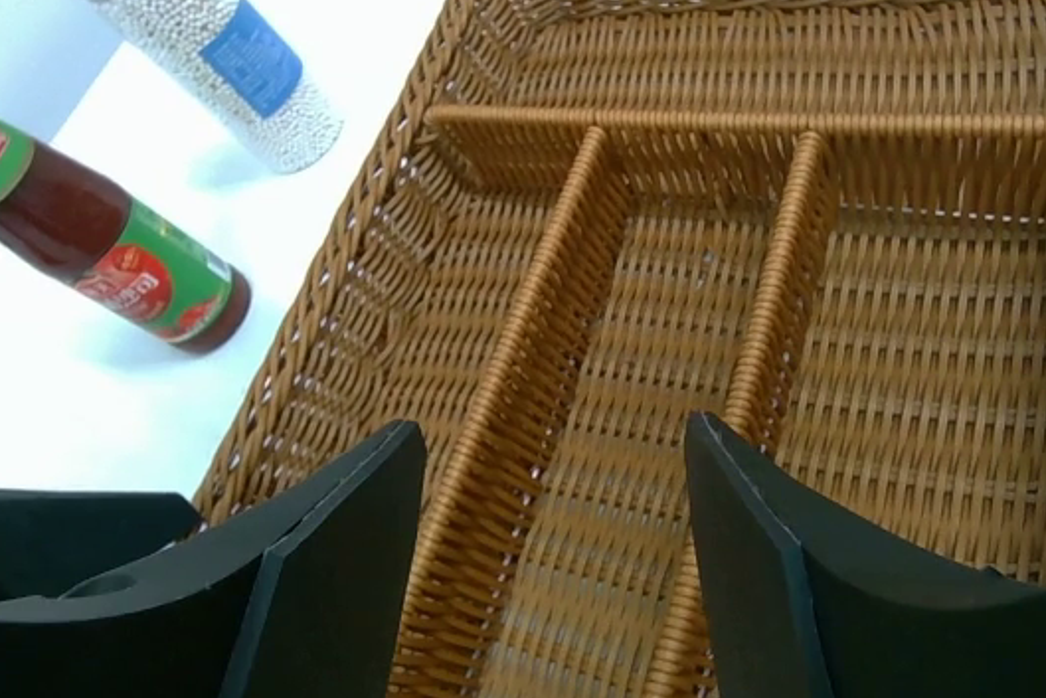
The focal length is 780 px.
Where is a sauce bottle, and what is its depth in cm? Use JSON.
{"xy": [46, 206], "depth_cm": 32.9}
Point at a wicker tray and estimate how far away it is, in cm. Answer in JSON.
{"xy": [805, 159], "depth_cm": 26.2}
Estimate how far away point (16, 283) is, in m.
0.521
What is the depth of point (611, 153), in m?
0.313
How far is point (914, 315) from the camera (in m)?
0.277
